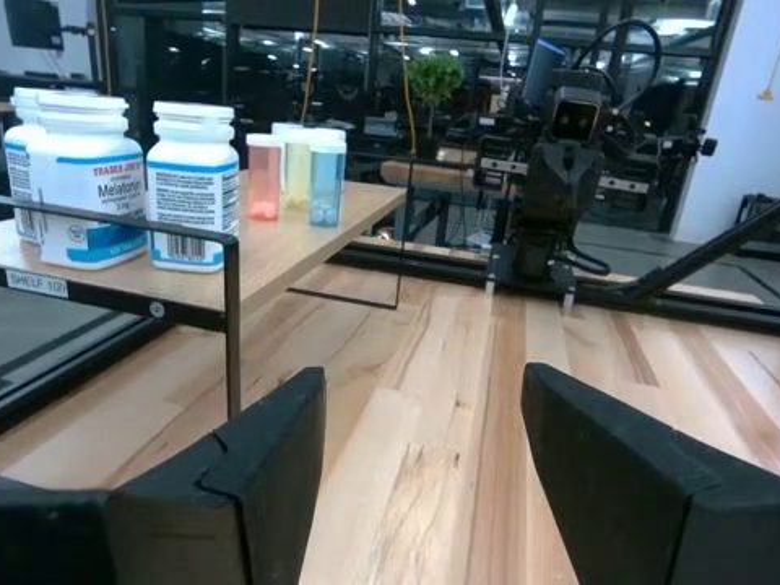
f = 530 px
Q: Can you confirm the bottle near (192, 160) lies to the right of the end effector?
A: nope
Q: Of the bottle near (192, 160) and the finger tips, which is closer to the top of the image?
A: the bottle near (192, 160)
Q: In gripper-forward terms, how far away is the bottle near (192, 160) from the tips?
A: around 166 mm
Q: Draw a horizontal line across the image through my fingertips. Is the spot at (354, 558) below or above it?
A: below
